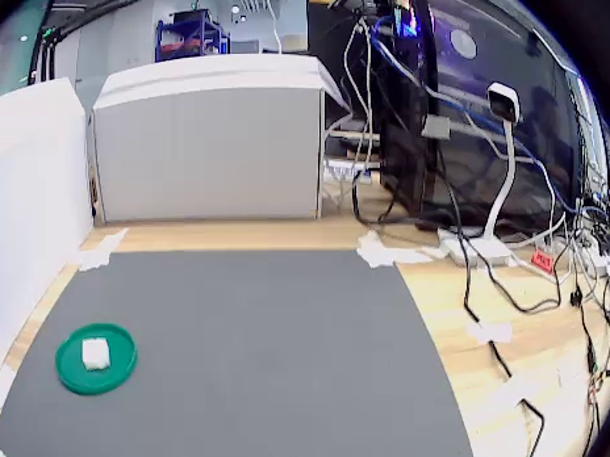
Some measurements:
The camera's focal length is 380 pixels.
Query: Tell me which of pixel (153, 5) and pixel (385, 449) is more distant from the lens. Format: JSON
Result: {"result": "pixel (153, 5)"}
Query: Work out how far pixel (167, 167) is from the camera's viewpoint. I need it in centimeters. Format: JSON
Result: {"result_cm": 48.4}
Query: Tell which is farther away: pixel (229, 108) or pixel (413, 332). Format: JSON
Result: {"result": "pixel (229, 108)"}
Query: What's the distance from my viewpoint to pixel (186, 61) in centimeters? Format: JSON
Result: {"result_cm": 47.2}
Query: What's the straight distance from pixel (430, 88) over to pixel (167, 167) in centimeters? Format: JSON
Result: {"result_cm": 38.4}
